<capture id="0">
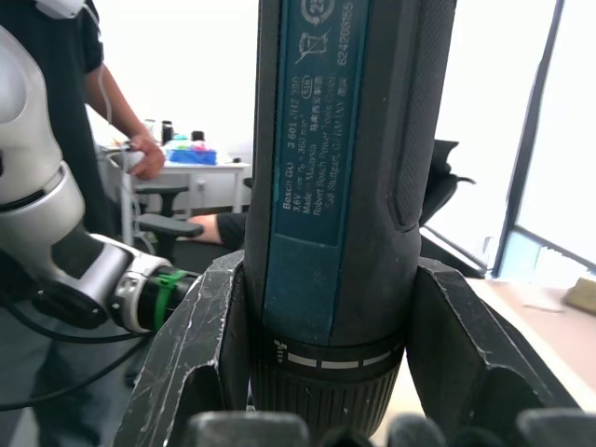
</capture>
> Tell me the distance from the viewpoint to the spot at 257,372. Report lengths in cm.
approximately 8.5 cm
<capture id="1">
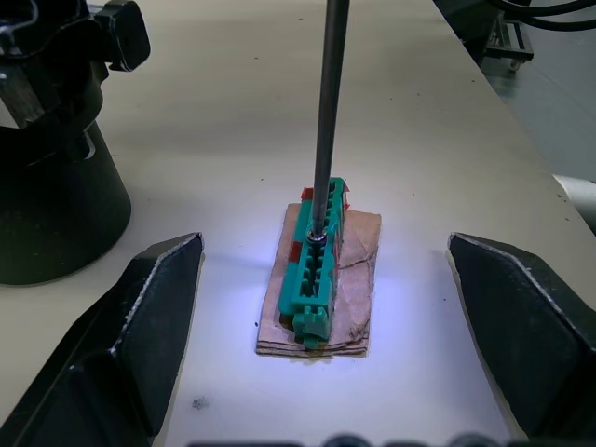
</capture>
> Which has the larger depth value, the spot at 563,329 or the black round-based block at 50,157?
the black round-based block at 50,157
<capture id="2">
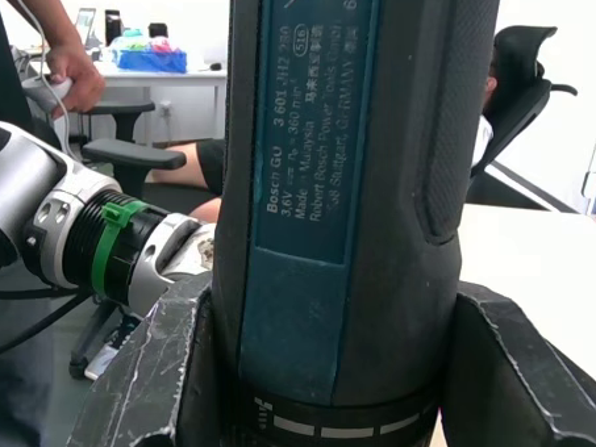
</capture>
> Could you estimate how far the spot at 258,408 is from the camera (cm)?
approximately 7.5 cm
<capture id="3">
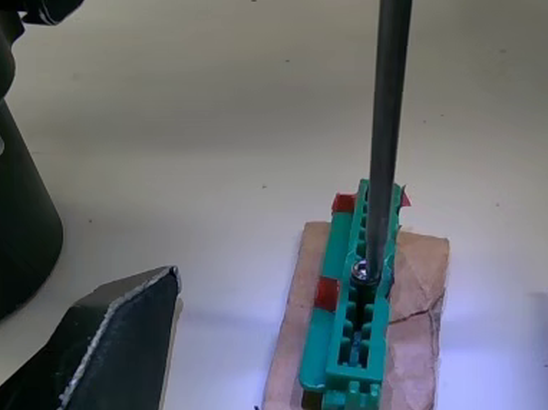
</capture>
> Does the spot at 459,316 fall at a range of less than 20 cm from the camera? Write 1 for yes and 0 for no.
1
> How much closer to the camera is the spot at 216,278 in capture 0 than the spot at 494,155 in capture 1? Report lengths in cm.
6.3 cm
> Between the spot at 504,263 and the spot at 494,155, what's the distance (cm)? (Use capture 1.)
approximately 8.1 cm
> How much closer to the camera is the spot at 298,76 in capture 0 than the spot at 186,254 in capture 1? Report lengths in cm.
2.9 cm
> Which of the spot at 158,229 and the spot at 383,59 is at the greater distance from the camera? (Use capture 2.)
the spot at 158,229
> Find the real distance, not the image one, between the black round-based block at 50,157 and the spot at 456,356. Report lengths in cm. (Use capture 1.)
approximately 10.6 cm
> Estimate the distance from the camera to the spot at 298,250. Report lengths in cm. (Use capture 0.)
approximately 6.8 cm
